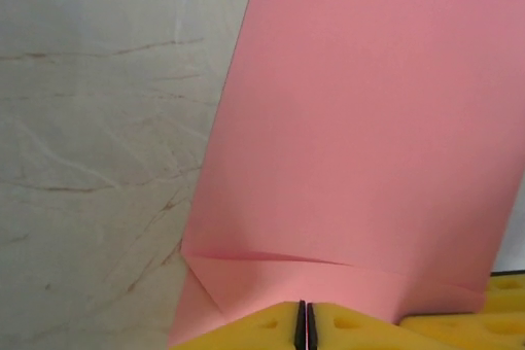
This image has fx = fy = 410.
[request] Before grasping the paper @ (392, 107), does the gripper need to go left?
[reply] No.
